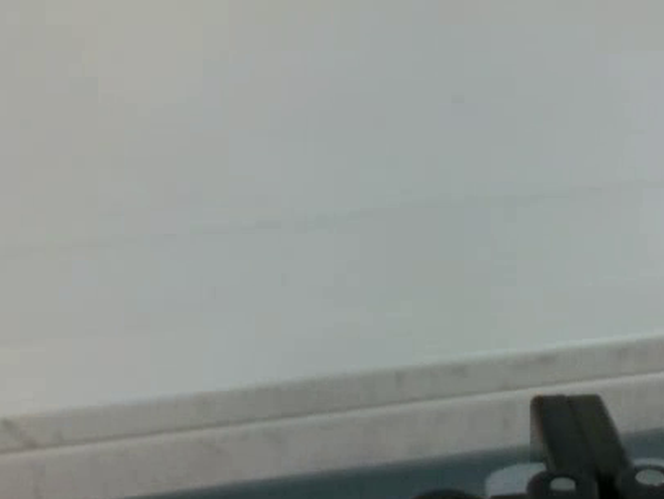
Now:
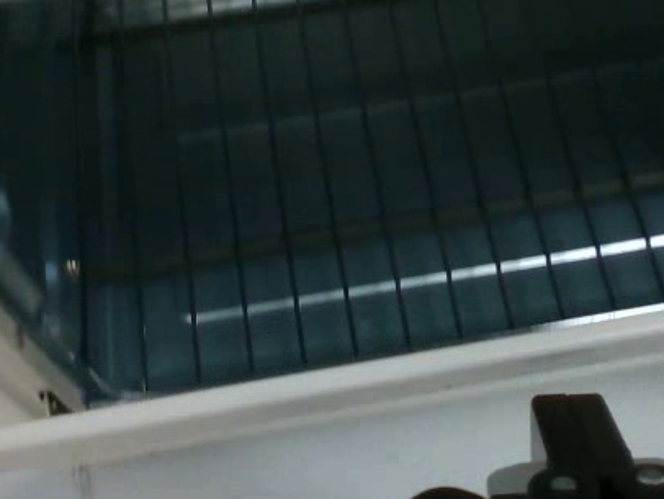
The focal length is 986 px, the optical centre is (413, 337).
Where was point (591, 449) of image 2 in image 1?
on the gripper
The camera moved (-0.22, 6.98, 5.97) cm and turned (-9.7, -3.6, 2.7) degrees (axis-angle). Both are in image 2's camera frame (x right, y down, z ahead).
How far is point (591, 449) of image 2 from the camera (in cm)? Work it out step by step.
In image 1: it moves with the camera, so can't triangulate
Depth ~ 16.4 cm
